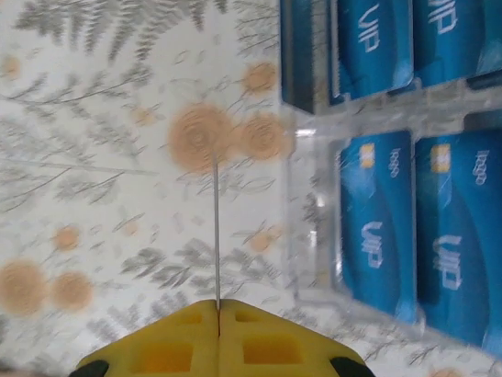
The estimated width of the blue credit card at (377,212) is 3.6 cm.
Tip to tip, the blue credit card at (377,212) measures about 8.3 cm.
